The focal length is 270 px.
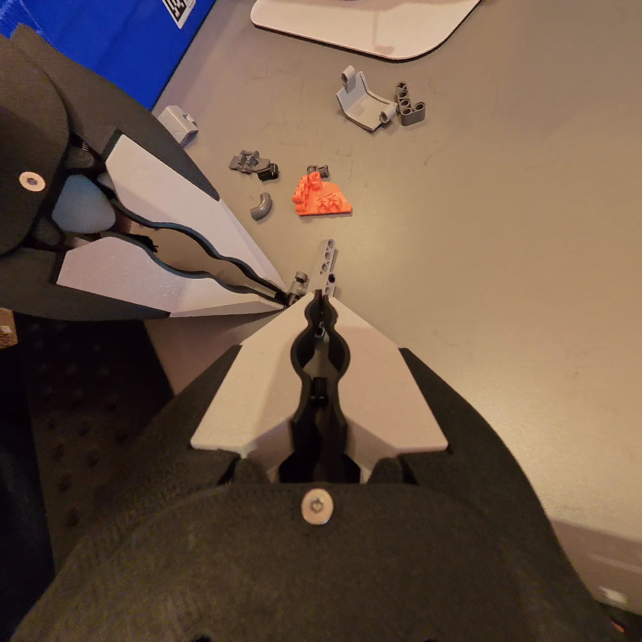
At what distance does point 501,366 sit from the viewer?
12.7 centimetres

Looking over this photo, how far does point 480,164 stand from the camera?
6.27 inches

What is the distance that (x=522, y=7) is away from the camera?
18.0cm

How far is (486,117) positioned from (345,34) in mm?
151

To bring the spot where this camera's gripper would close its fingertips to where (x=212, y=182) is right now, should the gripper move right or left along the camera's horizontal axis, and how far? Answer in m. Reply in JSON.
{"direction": "left", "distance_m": 0.094}

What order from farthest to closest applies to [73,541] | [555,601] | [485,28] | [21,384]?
[21,384] → [485,28] → [73,541] → [555,601]

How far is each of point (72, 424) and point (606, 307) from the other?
30.5 cm

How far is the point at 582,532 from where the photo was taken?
4.08 inches

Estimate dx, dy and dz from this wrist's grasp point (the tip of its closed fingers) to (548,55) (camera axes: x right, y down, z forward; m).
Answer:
(0.138, -0.148, 0.012)

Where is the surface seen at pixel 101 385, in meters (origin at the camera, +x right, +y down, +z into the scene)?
(-0.146, 0.043, 0.178)

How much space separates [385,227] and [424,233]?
2.3cm

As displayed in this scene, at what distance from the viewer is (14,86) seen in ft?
0.277

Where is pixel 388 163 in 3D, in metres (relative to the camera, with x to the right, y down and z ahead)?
(0.045, -0.105, 0.180)

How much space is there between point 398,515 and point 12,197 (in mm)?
145

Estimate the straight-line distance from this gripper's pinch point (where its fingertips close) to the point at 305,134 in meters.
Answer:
0.146

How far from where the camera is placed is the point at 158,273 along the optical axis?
121 mm

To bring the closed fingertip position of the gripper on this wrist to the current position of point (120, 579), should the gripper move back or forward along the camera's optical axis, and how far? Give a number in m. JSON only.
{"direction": "back", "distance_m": 0.112}

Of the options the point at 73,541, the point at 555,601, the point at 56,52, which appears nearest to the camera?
the point at 555,601

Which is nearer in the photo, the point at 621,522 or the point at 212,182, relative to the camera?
the point at 621,522

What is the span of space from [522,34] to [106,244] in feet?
0.899

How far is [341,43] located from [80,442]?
35.3cm

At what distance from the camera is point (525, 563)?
0.141 ft

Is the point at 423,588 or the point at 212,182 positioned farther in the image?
the point at 212,182

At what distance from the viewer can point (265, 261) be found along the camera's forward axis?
0.154 metres

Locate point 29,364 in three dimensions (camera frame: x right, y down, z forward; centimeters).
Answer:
(-22.3, 3.4, 20.6)

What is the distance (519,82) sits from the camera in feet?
0.545
